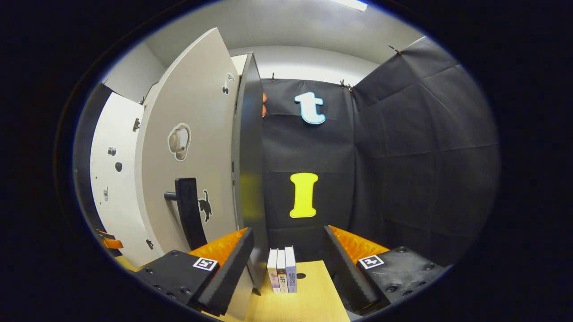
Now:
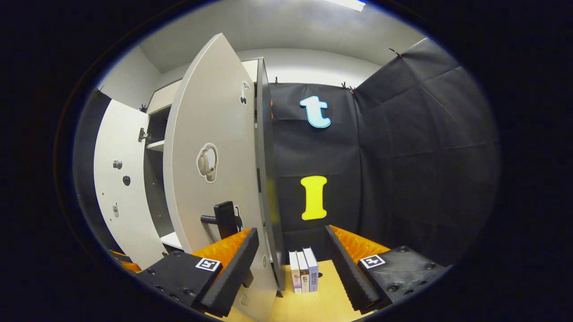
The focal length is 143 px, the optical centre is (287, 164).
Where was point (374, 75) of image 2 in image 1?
[373, 72]
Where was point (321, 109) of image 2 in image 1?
[316, 105]
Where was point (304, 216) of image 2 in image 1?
[292, 214]
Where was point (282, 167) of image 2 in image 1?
[271, 162]
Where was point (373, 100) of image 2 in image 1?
[371, 98]
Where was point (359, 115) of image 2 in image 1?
[356, 113]
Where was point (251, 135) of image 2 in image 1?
[229, 125]
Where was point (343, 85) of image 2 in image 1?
[341, 82]
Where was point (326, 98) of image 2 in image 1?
[322, 94]
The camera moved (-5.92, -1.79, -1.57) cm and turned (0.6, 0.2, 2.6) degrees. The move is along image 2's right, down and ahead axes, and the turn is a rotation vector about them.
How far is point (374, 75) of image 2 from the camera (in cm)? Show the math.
Same point in image 1: (373, 72)
Lens distortion: too large to triangulate
Depth by eye ~ 60.7 cm
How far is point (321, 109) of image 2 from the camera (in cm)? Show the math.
Same point in image 1: (316, 105)
Lens distortion: too large to triangulate
Depth by eye ~ 89.8 cm
